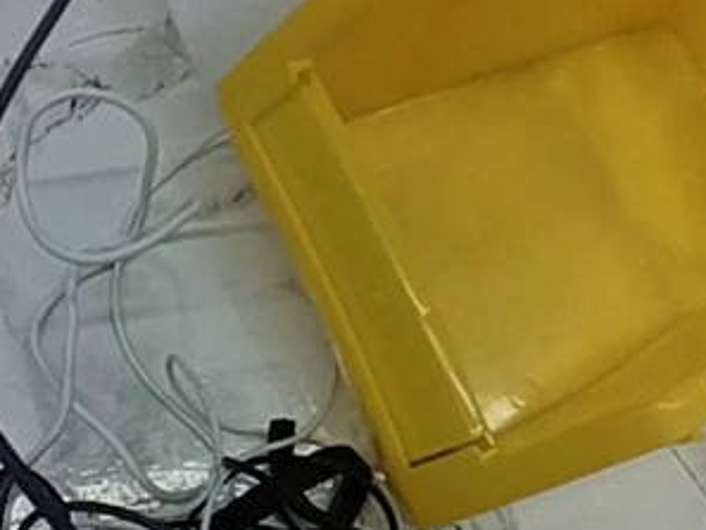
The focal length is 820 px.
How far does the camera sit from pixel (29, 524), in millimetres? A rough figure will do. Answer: 187 millimeters.
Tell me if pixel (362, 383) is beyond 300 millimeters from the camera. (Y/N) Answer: N.
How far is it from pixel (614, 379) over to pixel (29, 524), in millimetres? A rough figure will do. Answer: 154 millimeters.
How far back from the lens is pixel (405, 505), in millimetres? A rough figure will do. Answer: 180 millimeters.
